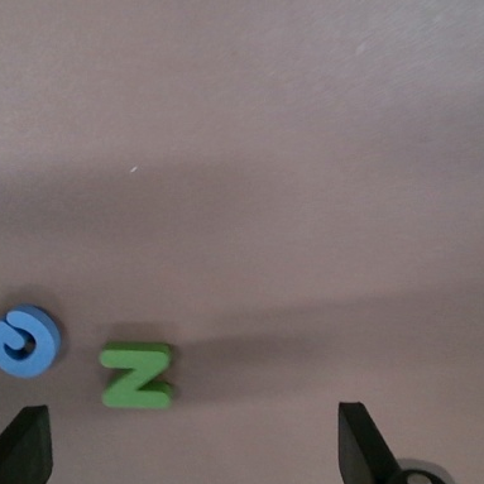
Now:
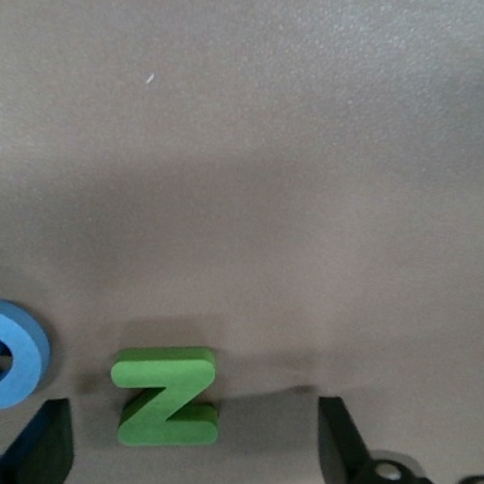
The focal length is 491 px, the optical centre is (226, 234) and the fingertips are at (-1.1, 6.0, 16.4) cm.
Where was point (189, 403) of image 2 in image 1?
[152, 380]
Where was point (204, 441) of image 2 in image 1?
[160, 406]
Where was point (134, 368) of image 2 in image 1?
[115, 355]
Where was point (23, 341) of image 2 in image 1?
[43, 333]
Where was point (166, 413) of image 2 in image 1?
[135, 386]
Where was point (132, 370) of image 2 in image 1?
[113, 356]
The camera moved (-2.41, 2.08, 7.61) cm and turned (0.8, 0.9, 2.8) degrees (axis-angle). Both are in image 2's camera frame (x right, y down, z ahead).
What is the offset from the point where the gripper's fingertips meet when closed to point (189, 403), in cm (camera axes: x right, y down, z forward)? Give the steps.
Match in image 1: (152, 380)
Lens distortion: small
Without the rotation = (152, 380) rotated by (-0.8, -0.9, -2.8) degrees = (151, 392)
Disparity in x = 151 - 189 = -38 px
Pixels from centre = 151 - 226 = -75 px
Depth = (focal length * move right - pixels from centre * move ahead) / disparity = (491 * (-2.41) - (-75) * 7.61) / (-38) = (-1183.31 - (-570.75)) / (-38) = -612.56 / (-38) = 16.1 cm
Right of the camera = (x - centre x) * depth / focal length = (189 - 226) * 16.1 / 491 = -1.2 cm
Down from the camera = (y - centre y) * depth / focal length = (403 - 234) * 16.1 / 491 = 5.5 cm
Offset = (right, down, depth) - fingertips = (-1.2, 5.5, 16.1) - (-1.1, 6.0, 16.4) = (-0.1, -0.5, -0.3) cm
Would closing now pinch that exact spot? yes
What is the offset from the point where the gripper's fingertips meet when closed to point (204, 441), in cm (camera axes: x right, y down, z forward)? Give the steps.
Match in image 1: (160, 406)
Lens distortion: small
Without the rotation = (160, 406) rotated by (-0.8, -0.9, -2.8) degrees = (160, 417)
Disparity in x = 160 - 204 = -44 px
Pixels from centre = 160 - 226 = -66 px
Depth = (focal length * move right - pixels from centre * move ahead) / disparity = (491 * (-2.41) - (-66) * 7.61) / (-44) = (-1183.31 - (-502.26)) / (-44) = -681.05 / (-44) = 15.5 cm
Right of the camera = (x - centre x) * depth / focal length = (204 - 226) * 15.5 / 491 = -0.7 cm
Down from the camera = (y - centre y) * depth / focal length = (441 - 234) * 15.5 / 491 = 6.5 cm
Offset = (right, down, depth) - fingertips = (-0.7, 6.5, 15.5) - (-1.1, 6.0, 16.4) = (0.4, 0.5, -0.9) cm
Would closing now pinch that exact spot? yes
